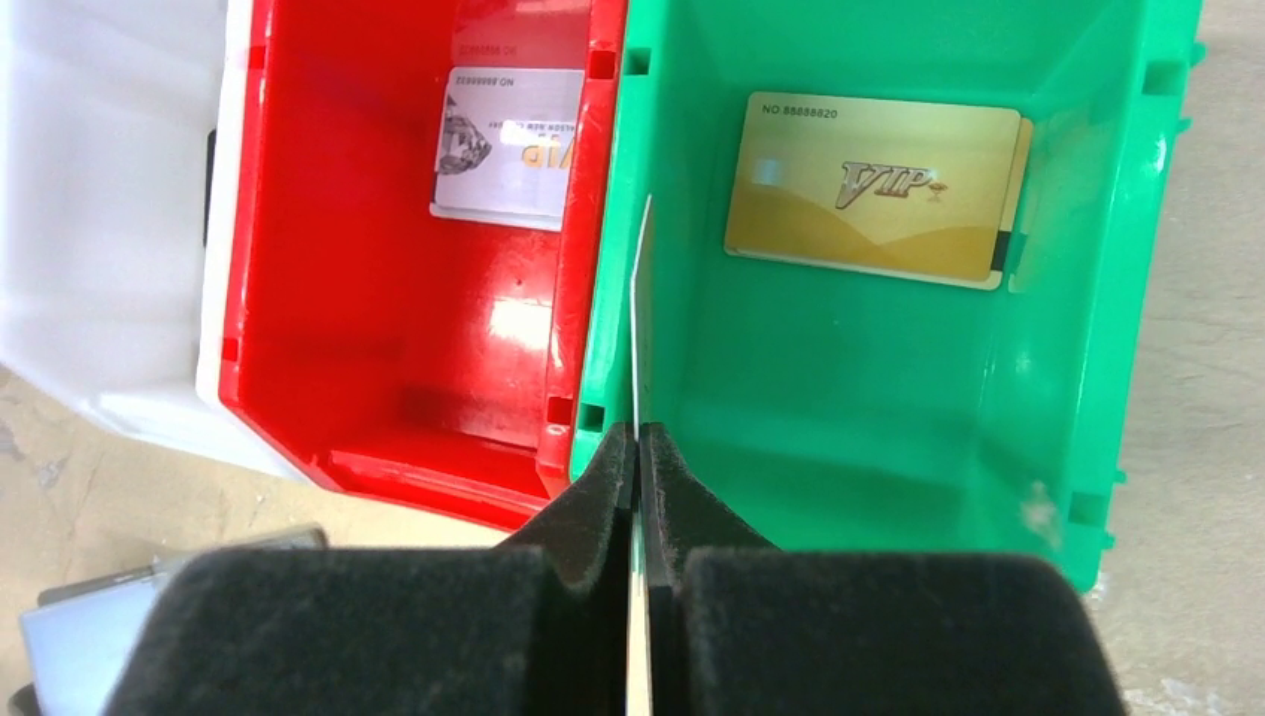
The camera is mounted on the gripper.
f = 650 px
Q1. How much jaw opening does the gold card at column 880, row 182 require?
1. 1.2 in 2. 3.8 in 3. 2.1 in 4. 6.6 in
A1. 3

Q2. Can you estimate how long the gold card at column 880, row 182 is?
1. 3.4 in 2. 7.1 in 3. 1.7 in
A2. 1

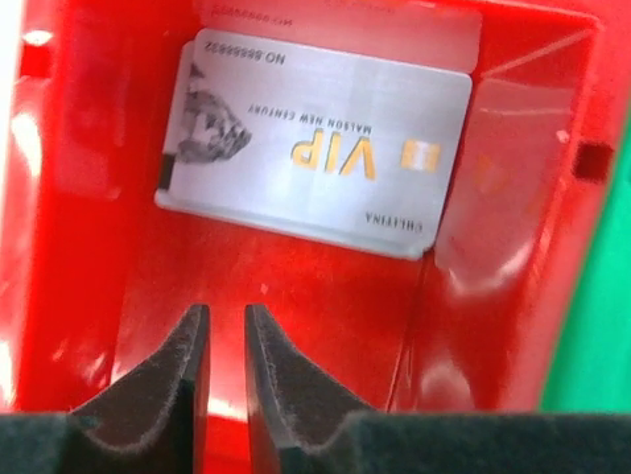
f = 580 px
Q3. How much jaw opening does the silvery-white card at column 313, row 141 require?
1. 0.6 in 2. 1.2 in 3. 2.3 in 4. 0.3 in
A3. 3

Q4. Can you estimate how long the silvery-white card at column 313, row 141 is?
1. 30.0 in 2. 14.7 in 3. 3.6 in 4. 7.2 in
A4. 3

